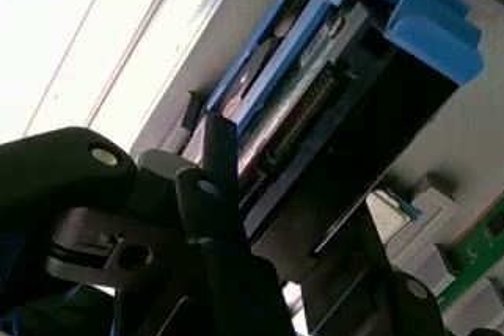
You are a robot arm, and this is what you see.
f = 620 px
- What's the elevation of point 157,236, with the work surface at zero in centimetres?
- roughly 17.1cm
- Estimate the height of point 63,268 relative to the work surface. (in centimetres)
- roughly 17.7cm
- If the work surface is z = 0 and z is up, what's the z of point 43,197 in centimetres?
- roughly 18.2cm
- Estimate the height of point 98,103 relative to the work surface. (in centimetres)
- roughly 0.0cm
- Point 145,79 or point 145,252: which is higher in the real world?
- point 145,252
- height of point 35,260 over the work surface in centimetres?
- roughly 17.9cm
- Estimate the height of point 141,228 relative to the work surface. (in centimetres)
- roughly 17.2cm
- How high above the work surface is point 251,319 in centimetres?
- roughly 19.8cm
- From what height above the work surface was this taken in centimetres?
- roughly 26.4cm
